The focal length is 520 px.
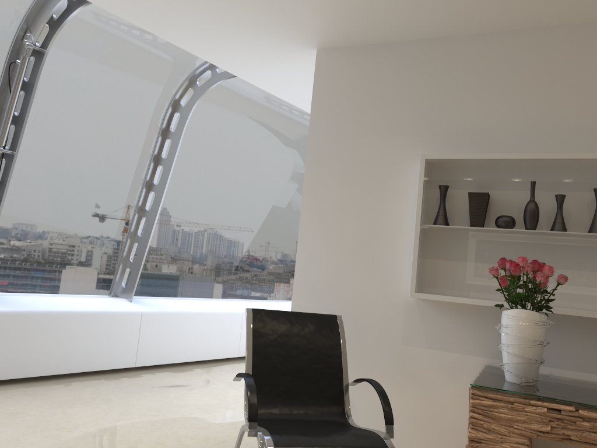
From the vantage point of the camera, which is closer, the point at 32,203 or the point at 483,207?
the point at 483,207

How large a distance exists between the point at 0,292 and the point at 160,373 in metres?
1.73

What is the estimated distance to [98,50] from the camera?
4.69 metres

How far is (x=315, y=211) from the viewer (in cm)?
378

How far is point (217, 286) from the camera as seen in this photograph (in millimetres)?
6929

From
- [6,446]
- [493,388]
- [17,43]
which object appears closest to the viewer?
[493,388]

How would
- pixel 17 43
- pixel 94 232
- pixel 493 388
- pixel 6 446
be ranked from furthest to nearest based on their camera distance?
1. pixel 94 232
2. pixel 17 43
3. pixel 6 446
4. pixel 493 388

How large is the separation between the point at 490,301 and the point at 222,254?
14.2 feet

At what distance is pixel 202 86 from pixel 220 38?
4.77 feet

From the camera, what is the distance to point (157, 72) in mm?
5169

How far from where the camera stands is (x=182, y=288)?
6.48 meters

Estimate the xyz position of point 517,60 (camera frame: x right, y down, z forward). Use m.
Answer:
(1.41, -1.05, 3.33)

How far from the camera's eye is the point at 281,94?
198 inches

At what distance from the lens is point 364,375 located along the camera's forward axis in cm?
348

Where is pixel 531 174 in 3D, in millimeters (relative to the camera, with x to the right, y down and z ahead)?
(1377, -290, 3048)

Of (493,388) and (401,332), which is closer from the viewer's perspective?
(493,388)

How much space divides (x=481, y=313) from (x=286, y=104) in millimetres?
3877

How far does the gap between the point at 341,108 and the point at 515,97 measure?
1175mm

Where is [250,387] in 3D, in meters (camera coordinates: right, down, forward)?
(-0.24, 0.81, 2.55)

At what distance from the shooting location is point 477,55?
344cm

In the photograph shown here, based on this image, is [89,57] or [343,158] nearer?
[343,158]

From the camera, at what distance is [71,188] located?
198 inches

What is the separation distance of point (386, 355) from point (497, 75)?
1975 mm
